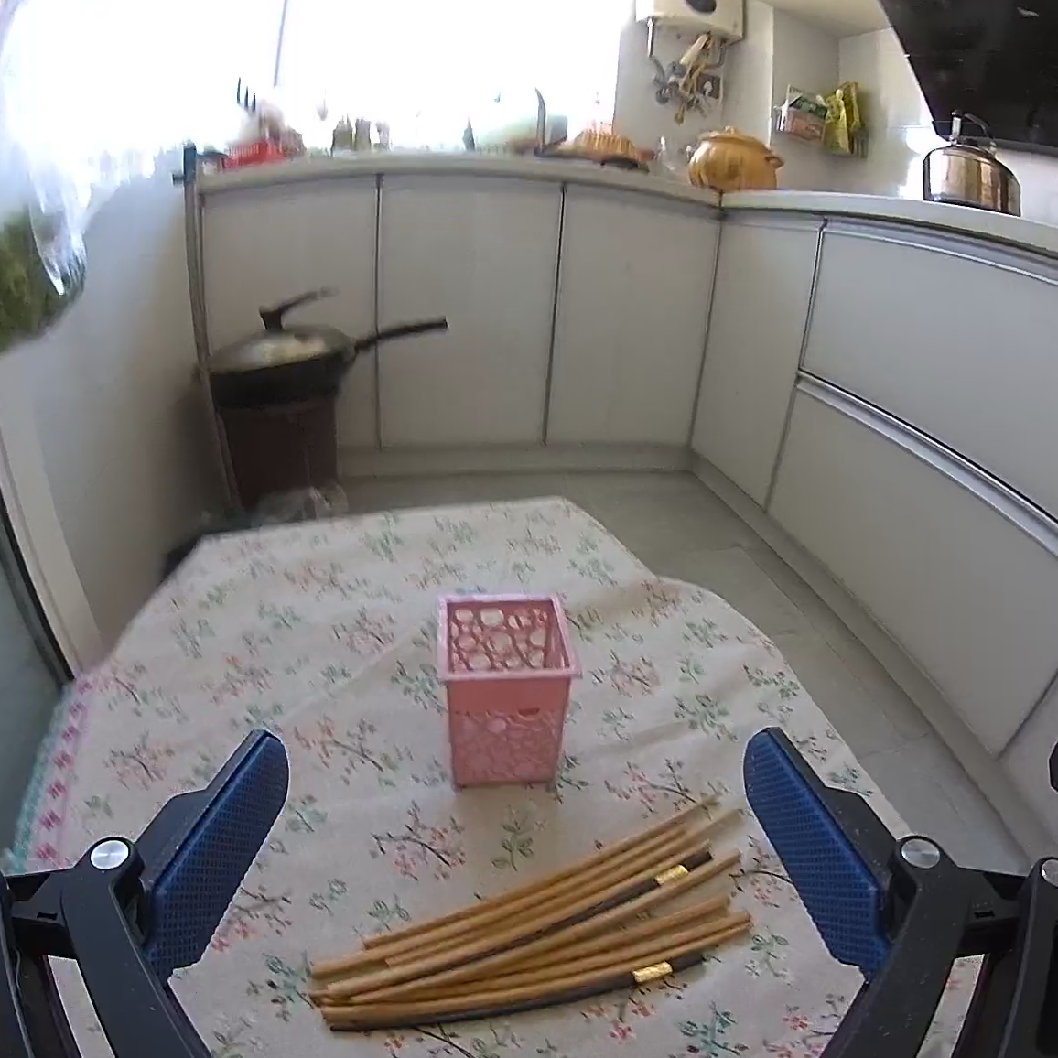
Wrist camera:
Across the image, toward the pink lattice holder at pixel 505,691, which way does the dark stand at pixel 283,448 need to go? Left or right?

right

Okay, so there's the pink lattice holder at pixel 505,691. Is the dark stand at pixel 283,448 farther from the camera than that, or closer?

farther

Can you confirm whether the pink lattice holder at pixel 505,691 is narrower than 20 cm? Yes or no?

yes

